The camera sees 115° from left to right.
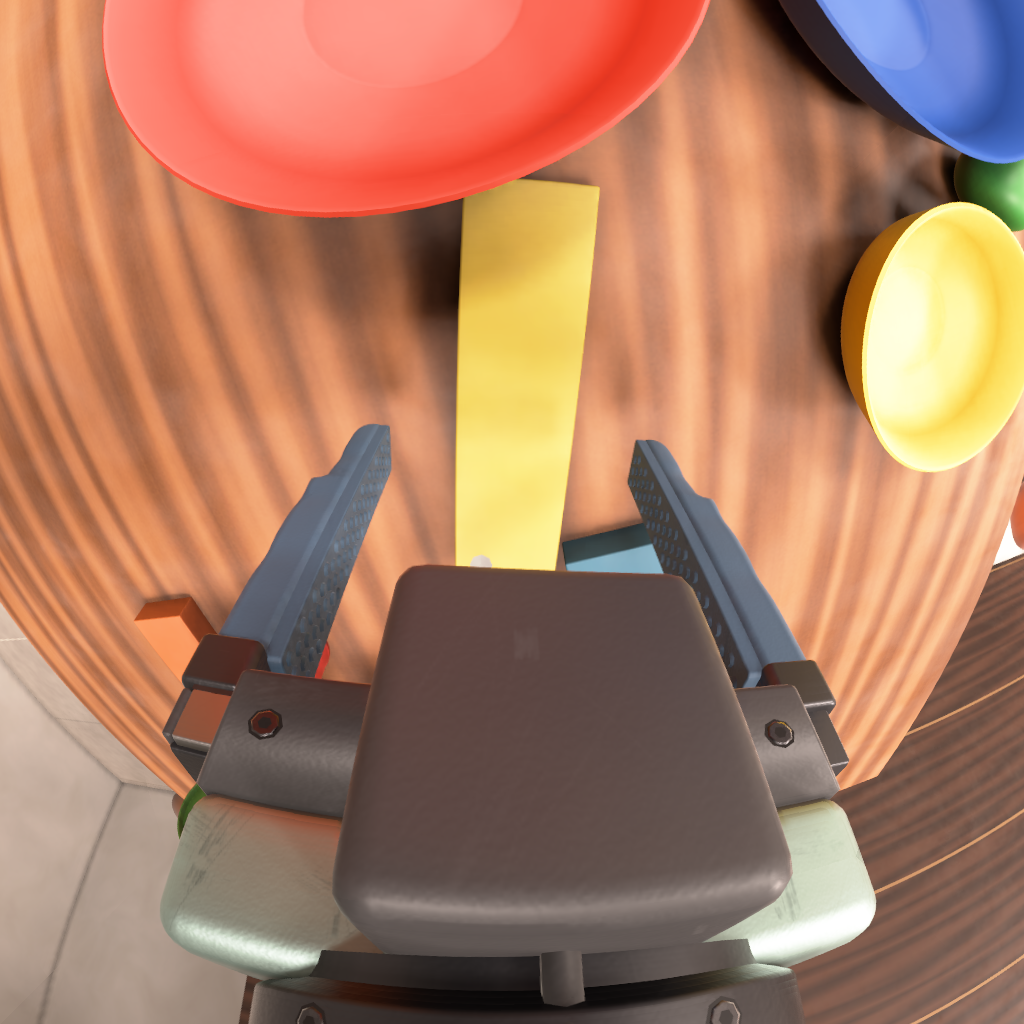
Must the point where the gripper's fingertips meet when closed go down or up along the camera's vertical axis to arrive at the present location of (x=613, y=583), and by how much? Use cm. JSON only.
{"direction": "down", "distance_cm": 2.7}

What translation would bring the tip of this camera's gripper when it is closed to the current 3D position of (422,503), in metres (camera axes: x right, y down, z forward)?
(-0.041, 0.016, 0.061)

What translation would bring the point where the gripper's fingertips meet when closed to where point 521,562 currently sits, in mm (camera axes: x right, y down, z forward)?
(4, 42, 57)

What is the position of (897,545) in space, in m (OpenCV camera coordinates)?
(0.235, 0.020, 0.248)

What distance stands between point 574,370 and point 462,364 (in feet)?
0.133

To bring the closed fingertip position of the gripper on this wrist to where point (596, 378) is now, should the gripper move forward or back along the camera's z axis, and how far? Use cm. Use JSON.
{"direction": "forward", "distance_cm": 3.1}

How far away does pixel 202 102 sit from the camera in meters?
0.108

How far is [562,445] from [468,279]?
7.2cm

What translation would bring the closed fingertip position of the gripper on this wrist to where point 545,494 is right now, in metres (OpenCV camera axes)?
(0.014, 0.012, 0.039)

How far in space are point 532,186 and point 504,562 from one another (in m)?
0.153

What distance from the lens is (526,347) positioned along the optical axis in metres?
0.174

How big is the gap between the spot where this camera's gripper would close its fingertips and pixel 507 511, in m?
0.047

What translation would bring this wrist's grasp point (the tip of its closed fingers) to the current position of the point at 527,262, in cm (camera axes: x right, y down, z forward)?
(0.5, -6.5, -1.0)

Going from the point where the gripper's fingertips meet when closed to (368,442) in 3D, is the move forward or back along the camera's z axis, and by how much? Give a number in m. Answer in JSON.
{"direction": "back", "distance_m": 0.020}

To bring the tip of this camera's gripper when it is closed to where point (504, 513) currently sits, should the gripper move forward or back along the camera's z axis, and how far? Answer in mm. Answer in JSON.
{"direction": "forward", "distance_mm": 43}

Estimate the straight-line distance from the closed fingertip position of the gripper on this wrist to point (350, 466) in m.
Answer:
0.056

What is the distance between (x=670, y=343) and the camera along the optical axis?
19.0 centimetres

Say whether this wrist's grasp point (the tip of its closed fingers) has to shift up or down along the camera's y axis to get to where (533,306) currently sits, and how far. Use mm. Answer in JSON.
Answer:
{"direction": "up", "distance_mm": 51}

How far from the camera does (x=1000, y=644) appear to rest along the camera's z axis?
3.522 ft

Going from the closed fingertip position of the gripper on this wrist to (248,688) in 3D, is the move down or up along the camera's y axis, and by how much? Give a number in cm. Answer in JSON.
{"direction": "down", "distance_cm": 4.3}
